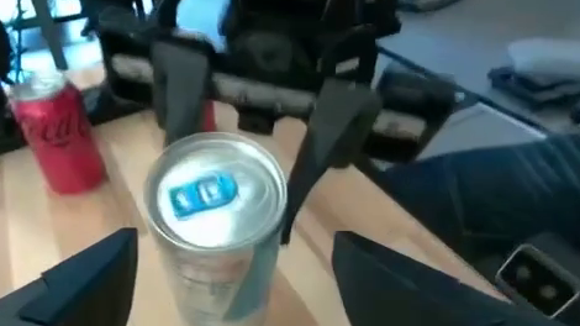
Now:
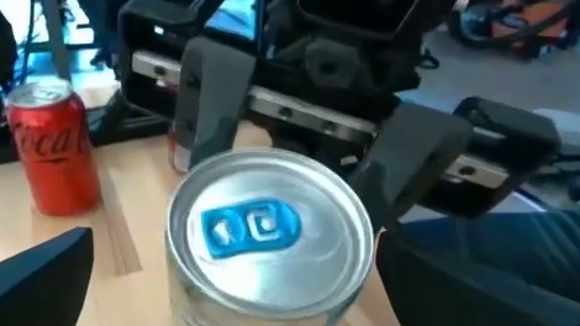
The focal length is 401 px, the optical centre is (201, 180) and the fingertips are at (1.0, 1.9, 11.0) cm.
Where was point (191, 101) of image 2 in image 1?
[162, 96]
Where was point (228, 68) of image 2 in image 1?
[187, 66]
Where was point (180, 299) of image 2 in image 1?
[164, 253]
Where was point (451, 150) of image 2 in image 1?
[368, 116]
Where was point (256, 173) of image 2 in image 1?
[204, 154]
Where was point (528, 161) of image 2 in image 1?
[440, 114]
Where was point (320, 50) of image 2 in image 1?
[259, 42]
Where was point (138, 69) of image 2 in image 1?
[118, 69]
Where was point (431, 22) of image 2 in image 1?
[349, 10]
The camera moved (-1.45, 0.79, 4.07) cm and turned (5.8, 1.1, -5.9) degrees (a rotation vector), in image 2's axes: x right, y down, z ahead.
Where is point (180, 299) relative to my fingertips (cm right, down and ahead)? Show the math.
Same point in image 1: (164, 253)
Lens distortion: small
With the camera's turn undone = (164, 253) rotated by (-5.8, -1.1, 5.9) degrees = (146, 291)
Disparity in x = 146 - 180 = -34 px
Pixels from centre = 146 - 201 = -55 px
Depth = (focal length · move right - pixels from centre · move ahead) / disparity = (401 · (-1.45) - (-55) · 4.07) / (-34) = (-581.45 - (-223.85)) / (-34) = -357.6 / (-34) = 10.5 cm
Right of the camera = (x - centre x) · depth / focal length = (180 - 201) · 10.5 / 401 = -0.5 cm
Down from the camera = (y - centre y) · depth / focal length = (299 - 180) · 10.5 / 401 = 3.1 cm
Offset = (right, down, depth) - fingertips = (-0.5, 3.1, 10.5) - (1.0, 1.9, 11.0) = (-1.5, 1.2, -0.5) cm
Between the fingers? yes
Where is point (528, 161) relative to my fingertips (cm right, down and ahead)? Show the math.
Same point in image 1: (440, 114)
Lens distortion: small
With the camera's turn undone = (440, 114) rotated by (-5.8, -1.1, 5.9) degrees = (431, 180)
Disparity in x = 431 - 528 = -97 px
Pixels from centre = 431 - 201 = 230 px
Depth = (focal length · move right - pixels from centre · move ahead) / disparity = (401 · (-1.45) - 230 · 4.07) / (-97) = (-581.45 - 936.1) / (-97) = -1517.55 / (-97) = 15.6 cm
Right of the camera ≈ 12.9 cm
Down from the camera ≈ -0.8 cm
Offset = (right, down, depth) - fingertips = (12.9, -0.8, 15.6) - (1.0, 1.9, 11.0) = (11.9, -2.7, 4.6) cm
Between the fingers? no
